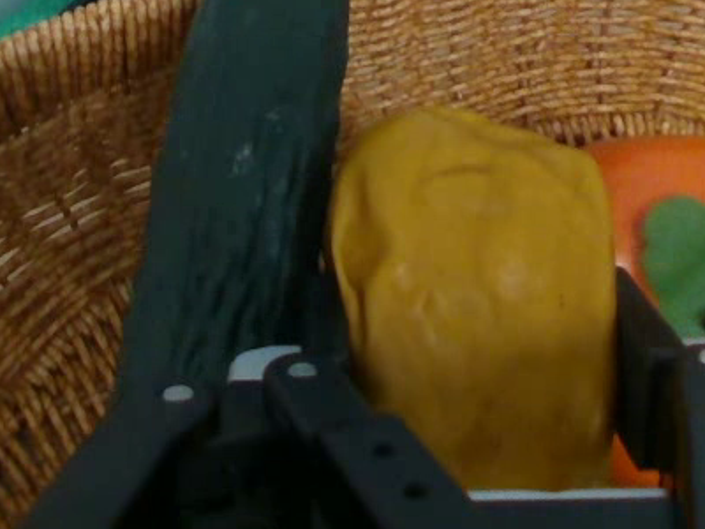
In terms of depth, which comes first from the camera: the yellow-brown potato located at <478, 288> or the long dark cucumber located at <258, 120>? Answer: the yellow-brown potato
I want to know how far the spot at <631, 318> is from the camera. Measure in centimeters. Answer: 17.0cm
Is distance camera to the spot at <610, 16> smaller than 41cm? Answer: yep
